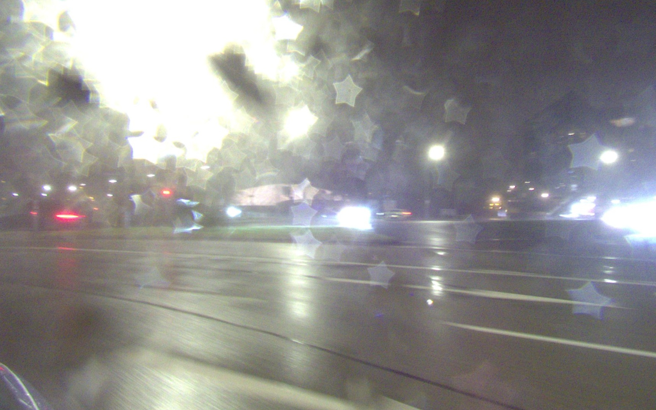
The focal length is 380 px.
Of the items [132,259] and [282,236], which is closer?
[132,259]

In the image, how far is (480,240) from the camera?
15.2 metres

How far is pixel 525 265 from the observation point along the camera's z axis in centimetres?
898

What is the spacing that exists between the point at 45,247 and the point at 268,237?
7.58 metres

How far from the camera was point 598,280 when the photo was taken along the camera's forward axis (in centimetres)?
726

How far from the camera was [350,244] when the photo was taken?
1389cm

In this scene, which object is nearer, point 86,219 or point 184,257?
point 184,257

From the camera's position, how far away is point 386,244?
13.8 meters

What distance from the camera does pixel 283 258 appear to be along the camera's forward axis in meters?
10.6

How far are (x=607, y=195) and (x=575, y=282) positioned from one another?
466 inches

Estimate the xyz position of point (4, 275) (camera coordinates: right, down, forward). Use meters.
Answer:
(-7.00, 1.49, 8.31)

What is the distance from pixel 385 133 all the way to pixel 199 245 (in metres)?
8.12

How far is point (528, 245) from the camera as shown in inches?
520

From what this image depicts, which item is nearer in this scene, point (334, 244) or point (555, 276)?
point (555, 276)

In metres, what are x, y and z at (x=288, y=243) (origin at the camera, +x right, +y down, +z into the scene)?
(-1.46, 1.40, 14.28)

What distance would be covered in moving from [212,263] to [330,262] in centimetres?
308

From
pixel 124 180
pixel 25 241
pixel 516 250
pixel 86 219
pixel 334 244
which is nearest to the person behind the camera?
pixel 516 250

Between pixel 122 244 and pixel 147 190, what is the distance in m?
27.1

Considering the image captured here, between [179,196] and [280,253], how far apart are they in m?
35.1

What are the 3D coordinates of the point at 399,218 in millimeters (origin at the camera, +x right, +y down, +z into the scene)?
(10717, 1870, 56898)

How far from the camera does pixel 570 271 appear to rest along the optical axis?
816 cm

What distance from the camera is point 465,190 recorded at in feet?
199

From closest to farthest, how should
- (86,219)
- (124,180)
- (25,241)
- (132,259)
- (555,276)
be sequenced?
(555,276) → (132,259) → (25,241) → (124,180) → (86,219)
